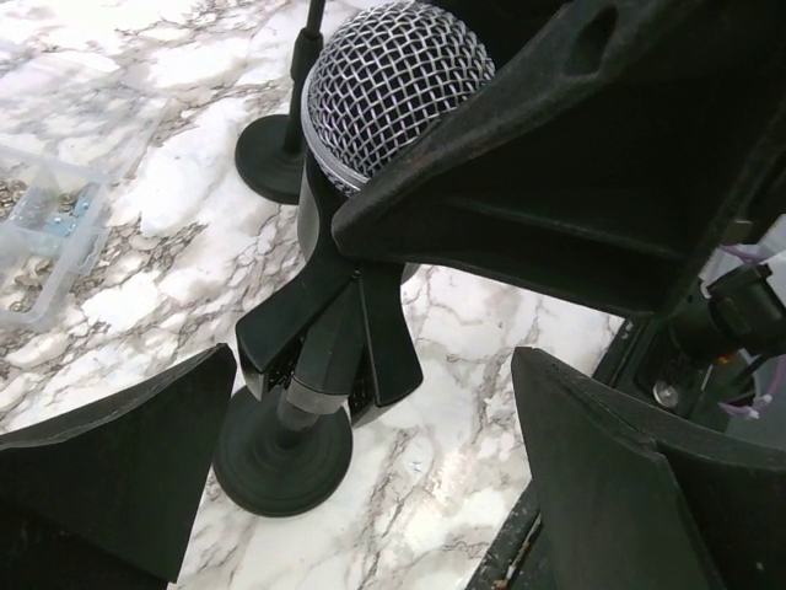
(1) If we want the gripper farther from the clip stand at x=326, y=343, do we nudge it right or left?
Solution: right
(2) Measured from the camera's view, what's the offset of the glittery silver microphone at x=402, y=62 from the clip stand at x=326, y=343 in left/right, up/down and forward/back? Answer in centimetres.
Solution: 2.0 cm right, 6.6 cm up, 1.5 cm back
